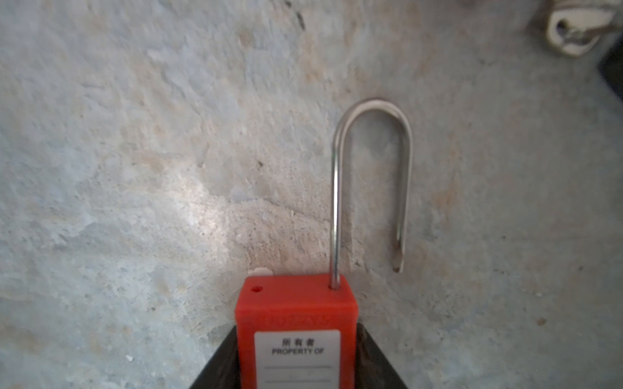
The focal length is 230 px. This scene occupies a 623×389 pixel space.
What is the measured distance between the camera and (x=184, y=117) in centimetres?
7.8

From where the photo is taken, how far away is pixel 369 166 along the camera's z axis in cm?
8.6

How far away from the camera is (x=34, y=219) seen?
0.256 feet

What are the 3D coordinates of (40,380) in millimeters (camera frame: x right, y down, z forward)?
(-118, 76, 89)

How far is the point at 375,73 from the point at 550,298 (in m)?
0.110

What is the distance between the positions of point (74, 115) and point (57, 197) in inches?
1.13

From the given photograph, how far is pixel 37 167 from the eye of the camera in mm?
75

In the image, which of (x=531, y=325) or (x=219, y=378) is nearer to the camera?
(x=219, y=378)

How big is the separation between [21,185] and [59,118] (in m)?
0.028

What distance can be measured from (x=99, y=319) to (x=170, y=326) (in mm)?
29

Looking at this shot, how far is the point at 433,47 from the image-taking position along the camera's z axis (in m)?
0.081

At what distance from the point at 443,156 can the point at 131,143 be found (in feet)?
0.358

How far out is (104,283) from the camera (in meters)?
0.085

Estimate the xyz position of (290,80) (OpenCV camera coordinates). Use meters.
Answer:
(-0.007, -0.035, 0.079)

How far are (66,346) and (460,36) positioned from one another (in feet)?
0.603

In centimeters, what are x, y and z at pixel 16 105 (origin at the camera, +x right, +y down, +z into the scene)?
(-9.8, -2.8, 7.2)

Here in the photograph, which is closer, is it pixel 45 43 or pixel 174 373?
pixel 45 43

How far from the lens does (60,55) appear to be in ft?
0.232

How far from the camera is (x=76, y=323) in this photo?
3.39 inches

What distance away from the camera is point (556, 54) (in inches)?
3.38
